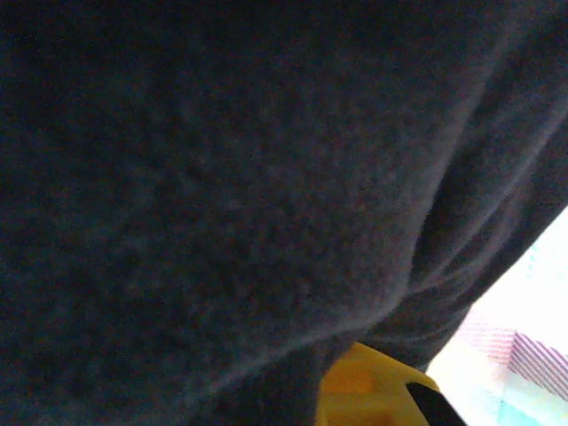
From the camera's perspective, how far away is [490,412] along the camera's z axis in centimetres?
43.3

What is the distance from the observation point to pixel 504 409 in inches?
18.97

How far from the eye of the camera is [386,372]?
0.066 m

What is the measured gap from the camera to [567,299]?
297 mm

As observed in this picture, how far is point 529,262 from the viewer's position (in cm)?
29.8

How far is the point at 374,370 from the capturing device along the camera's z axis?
2.64 inches

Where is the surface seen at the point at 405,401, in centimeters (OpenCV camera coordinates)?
(2.1, 3.1, 5.7)

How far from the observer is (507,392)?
450 mm

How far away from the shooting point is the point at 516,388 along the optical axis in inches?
16.89

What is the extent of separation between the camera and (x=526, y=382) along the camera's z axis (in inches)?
16.03
